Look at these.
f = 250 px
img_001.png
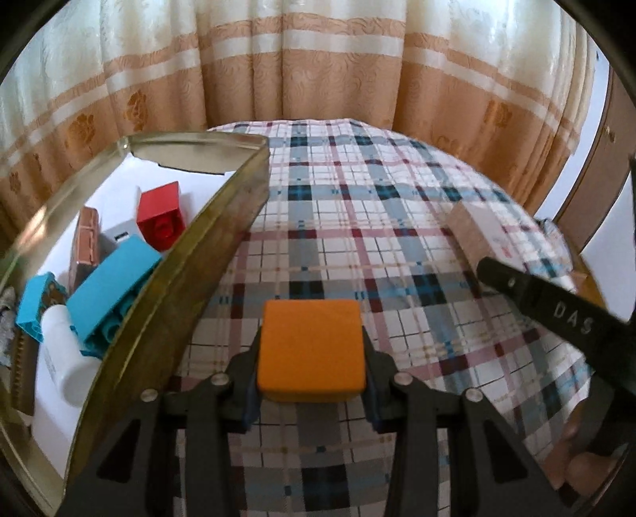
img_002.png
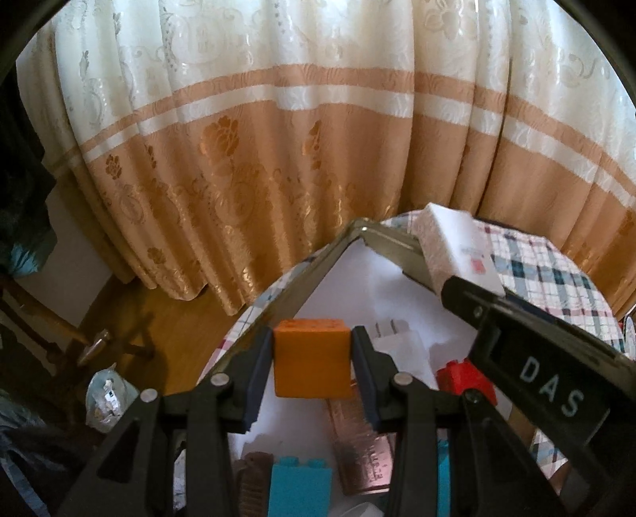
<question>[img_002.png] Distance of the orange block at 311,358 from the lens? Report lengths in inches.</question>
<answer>about 5 inches</answer>
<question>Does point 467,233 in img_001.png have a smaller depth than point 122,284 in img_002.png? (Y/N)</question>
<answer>Y</answer>
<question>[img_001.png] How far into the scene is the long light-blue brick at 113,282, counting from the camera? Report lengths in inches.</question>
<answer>about 4 inches</answer>
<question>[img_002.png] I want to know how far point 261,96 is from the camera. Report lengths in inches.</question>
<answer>about 13 inches</answer>
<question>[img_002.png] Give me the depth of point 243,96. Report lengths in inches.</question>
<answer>about 13 inches</answer>
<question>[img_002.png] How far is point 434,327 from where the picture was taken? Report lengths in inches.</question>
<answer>about 7 inches</answer>
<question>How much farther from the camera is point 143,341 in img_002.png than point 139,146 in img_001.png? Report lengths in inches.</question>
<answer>24 inches</answer>
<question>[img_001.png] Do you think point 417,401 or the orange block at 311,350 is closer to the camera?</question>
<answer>point 417,401</answer>
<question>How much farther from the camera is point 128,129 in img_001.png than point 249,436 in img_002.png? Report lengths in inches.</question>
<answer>6 inches</answer>
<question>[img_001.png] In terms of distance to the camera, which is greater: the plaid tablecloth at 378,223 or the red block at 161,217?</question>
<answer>the plaid tablecloth</answer>
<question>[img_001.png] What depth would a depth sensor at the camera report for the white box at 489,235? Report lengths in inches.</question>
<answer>about 6 inches</answer>
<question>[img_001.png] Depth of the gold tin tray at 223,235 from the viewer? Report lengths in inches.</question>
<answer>about 5 inches</answer>
